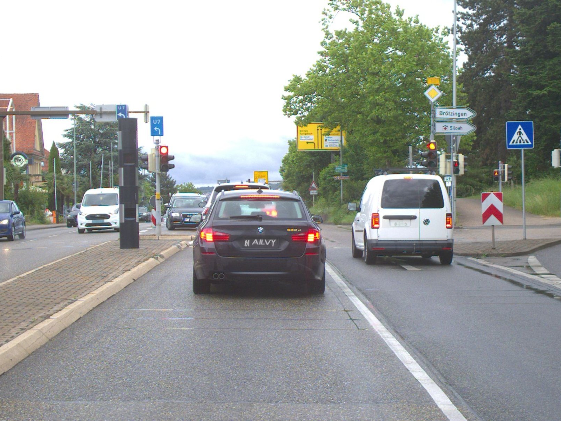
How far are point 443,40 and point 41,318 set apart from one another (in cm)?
5625

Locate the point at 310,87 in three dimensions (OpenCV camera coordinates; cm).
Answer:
(180, -738, 7248)

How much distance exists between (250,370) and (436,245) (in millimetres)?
13676

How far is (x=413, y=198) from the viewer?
23.3 metres

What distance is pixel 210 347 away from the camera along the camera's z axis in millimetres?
11180

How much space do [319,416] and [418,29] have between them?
61.4m

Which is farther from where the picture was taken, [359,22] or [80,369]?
[359,22]

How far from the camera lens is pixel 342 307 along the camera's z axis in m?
15.2

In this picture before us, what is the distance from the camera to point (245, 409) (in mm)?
8201

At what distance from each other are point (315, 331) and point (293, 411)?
4.59m

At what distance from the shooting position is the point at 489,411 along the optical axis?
819cm

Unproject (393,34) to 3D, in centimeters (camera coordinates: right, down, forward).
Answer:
(680, -1046, 7183)

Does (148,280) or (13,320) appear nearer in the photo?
(13,320)

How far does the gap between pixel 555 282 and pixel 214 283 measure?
20.1 feet

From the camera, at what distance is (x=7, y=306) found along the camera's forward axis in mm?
13617

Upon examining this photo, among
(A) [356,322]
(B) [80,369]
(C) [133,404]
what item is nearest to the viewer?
(C) [133,404]

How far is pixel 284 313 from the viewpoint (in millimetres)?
14453

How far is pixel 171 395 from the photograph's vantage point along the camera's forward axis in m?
8.66

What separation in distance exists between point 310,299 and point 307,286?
40 cm

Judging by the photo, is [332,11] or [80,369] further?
[332,11]

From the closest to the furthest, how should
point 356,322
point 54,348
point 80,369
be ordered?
point 80,369, point 54,348, point 356,322

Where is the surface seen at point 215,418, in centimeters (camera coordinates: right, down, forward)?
(-43, 135, 789)

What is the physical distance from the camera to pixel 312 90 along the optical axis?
72.9 meters
